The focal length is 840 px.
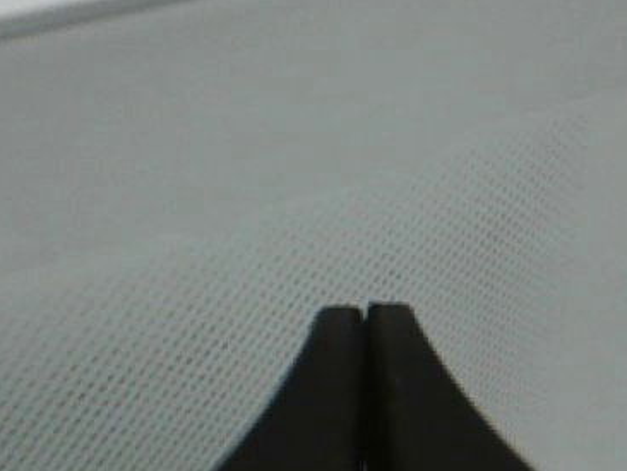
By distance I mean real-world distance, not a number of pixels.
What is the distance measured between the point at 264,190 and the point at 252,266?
0.01 m

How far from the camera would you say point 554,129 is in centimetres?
16.5

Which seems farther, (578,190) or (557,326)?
(557,326)

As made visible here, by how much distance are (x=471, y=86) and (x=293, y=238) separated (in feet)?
0.14

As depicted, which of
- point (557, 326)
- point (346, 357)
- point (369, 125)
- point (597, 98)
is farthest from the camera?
point (557, 326)

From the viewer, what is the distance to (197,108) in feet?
0.42

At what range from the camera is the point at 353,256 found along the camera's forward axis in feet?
0.51

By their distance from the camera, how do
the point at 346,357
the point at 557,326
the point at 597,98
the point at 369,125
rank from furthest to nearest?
the point at 557,326 > the point at 597,98 > the point at 369,125 > the point at 346,357

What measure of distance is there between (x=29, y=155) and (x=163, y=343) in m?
0.04

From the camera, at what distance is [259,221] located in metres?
0.14

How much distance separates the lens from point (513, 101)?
0.16 meters

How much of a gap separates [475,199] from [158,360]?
6.6 cm

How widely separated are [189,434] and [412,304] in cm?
4.8

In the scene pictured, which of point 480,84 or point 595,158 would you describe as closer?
point 480,84

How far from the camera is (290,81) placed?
0.13m

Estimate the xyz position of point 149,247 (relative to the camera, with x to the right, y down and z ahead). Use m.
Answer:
(-0.026, 0.002, 0.137)

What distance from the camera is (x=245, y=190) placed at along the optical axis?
13.9 centimetres

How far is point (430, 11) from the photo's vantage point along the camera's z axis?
13.7 centimetres

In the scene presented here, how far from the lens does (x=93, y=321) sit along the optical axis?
13.9cm

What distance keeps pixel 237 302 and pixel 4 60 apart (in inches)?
2.28

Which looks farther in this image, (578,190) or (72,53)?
(578,190)

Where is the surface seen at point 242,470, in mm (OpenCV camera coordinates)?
(-6, 21, 80)

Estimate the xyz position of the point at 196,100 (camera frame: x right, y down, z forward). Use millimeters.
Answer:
(-18, -20, 127)
